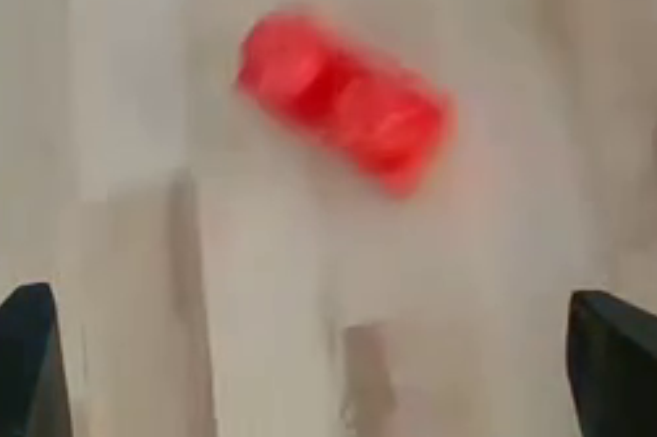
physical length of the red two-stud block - 6.6 cm.
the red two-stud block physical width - 3.0 cm.
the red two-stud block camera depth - 24.9 cm.
